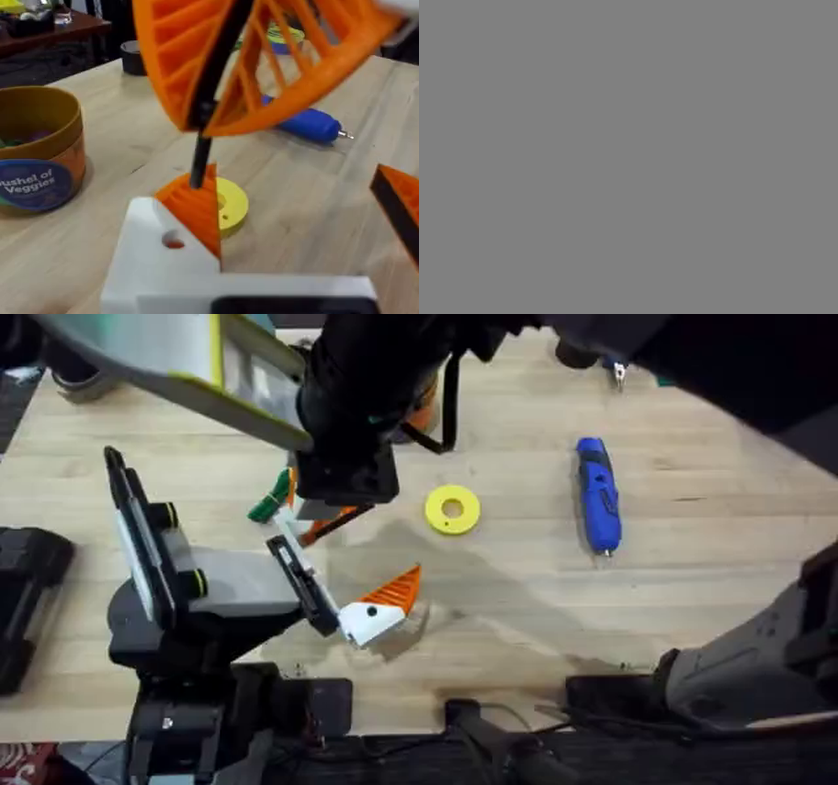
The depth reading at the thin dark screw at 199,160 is 0.137 metres.
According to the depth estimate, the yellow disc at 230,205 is 0.382 metres from the camera.
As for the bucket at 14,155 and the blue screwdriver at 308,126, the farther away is the blue screwdriver.
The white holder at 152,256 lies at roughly 0.106 metres from the camera.
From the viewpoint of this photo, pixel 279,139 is 0.526 metres away.
